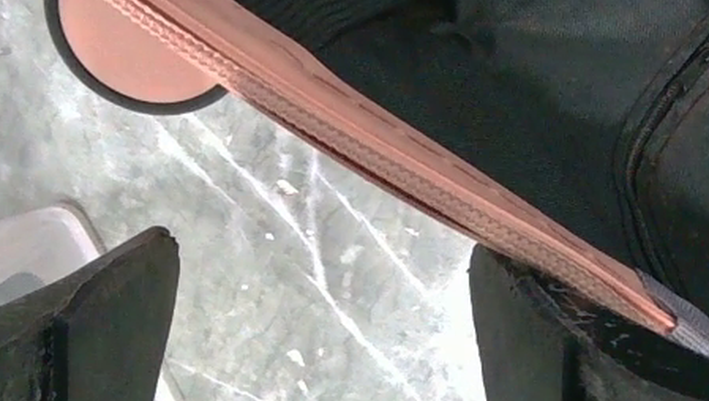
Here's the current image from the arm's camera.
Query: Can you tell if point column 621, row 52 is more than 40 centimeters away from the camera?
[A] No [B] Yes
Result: A
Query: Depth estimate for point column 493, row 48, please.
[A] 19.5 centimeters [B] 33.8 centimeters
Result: A
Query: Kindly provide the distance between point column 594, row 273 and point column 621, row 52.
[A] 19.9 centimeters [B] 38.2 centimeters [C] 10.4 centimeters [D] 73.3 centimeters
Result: C
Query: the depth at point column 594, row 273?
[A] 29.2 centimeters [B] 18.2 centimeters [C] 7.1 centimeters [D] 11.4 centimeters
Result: D
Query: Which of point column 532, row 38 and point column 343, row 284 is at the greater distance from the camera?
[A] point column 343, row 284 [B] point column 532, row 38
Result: A
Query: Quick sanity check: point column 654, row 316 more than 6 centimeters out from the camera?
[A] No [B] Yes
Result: B
